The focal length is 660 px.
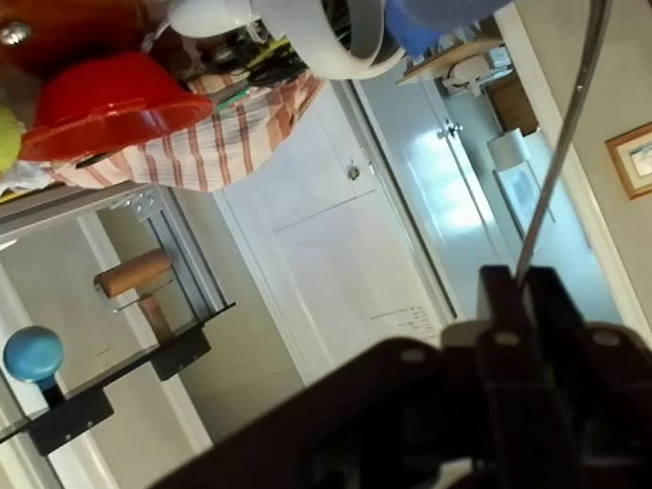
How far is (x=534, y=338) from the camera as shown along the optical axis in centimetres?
12.5

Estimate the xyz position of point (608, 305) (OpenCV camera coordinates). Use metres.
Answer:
(1.356, 0.294, 3.068)

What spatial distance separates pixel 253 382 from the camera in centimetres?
381.6

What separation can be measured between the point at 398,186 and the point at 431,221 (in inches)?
11.83

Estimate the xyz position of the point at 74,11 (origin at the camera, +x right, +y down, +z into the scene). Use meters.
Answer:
(-0.146, -0.137, 0.404)

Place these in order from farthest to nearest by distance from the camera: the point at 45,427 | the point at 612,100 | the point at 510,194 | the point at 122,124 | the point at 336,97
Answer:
the point at 510,194 > the point at 336,97 > the point at 612,100 > the point at 45,427 > the point at 122,124

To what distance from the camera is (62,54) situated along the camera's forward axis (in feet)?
1.52

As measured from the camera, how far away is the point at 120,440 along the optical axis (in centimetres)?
267.5

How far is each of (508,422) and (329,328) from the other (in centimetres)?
346.7

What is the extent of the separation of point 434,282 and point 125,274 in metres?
2.38

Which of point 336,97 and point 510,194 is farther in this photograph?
point 510,194

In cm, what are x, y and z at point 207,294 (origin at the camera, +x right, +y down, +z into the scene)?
(-18.7, 8.1, 109.4)

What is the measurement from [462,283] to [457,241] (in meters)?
0.23

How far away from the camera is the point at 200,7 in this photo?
1.372 feet

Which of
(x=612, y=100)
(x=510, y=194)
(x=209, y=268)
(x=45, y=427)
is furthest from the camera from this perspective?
(x=510, y=194)

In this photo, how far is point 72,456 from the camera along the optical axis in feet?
8.46

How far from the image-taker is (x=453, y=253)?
3.47 m

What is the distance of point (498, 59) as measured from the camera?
352.3 centimetres

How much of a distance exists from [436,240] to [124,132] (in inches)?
115.11

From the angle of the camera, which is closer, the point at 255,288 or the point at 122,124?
the point at 122,124

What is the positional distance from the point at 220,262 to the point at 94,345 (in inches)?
42.35

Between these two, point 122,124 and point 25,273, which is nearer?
point 122,124

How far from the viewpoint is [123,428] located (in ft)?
8.89
